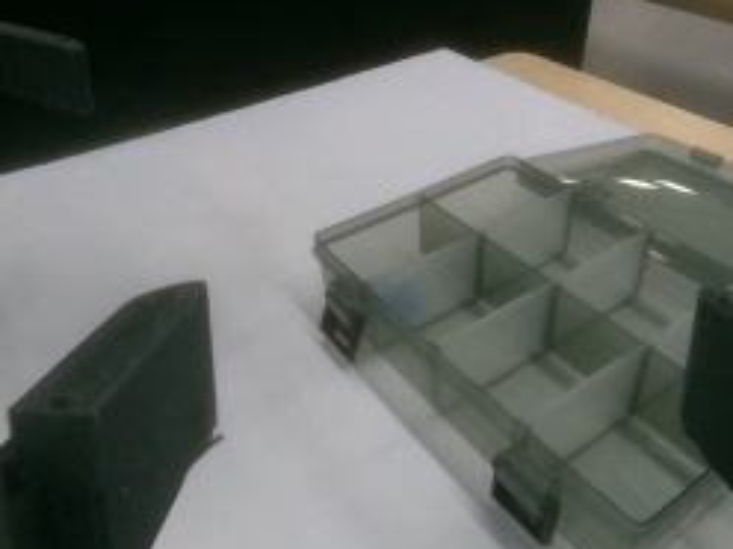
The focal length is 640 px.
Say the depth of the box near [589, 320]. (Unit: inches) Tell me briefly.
The range from the camera to the box near [589, 320] is 10.3 in.

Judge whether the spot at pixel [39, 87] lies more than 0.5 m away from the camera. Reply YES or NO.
NO

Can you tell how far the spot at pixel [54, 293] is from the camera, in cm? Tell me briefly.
The spot at pixel [54, 293] sits 36.3 cm from the camera.

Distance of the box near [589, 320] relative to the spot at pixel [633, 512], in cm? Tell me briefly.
Between the spot at pixel [633, 512] and the box near [589, 320], the distance is 7.5 cm.

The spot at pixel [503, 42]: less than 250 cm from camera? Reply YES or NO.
YES

